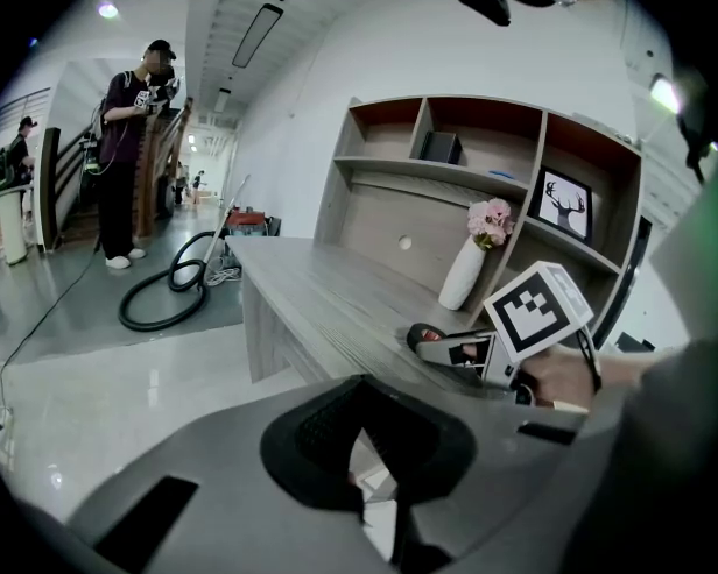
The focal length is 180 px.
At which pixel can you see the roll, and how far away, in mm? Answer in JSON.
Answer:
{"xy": [422, 335], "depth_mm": 259}

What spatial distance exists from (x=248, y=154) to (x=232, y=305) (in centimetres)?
234.4

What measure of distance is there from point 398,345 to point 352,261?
38.7 centimetres

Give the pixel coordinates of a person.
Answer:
[133,146]

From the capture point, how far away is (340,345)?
22.0 centimetres

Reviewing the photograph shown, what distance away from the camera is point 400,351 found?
0.792 ft

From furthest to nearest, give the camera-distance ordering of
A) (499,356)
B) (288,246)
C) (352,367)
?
(288,246) → (352,367) → (499,356)

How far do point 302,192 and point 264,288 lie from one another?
3.334 feet

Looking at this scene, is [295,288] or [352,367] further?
[295,288]

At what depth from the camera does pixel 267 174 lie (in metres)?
1.435

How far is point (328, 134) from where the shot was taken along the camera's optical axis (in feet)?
2.750

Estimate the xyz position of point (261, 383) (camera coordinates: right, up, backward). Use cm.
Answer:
(-49.9, -49.6, -76.5)

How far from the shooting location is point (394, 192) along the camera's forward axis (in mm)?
579

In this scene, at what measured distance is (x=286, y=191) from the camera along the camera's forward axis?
3.976 feet

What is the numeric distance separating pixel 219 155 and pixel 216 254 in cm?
364.5

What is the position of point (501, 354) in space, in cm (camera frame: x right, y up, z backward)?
(13.4, -6.3, -13.3)

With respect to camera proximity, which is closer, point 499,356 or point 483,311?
point 499,356

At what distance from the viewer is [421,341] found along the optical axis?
9.37 inches

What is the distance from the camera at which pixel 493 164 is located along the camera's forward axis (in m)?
0.368
